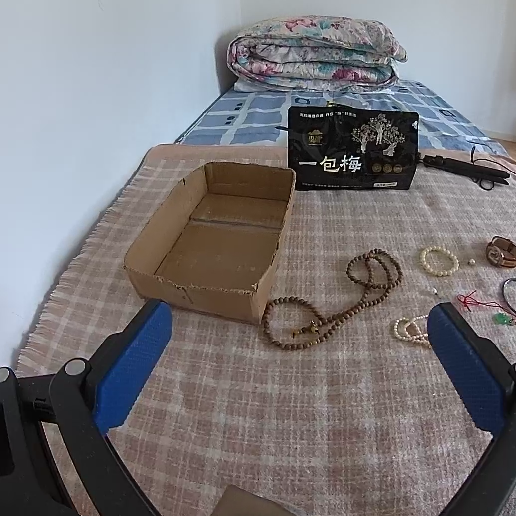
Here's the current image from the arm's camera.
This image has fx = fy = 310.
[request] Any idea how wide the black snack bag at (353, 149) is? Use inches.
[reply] 5.8 inches
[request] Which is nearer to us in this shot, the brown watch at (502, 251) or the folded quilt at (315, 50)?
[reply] The brown watch
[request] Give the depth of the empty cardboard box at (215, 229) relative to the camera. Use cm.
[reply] 45.2 centimetres
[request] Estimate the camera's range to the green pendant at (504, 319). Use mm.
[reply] 314 millimetres
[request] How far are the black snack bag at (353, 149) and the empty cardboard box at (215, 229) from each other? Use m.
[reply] 0.270 metres
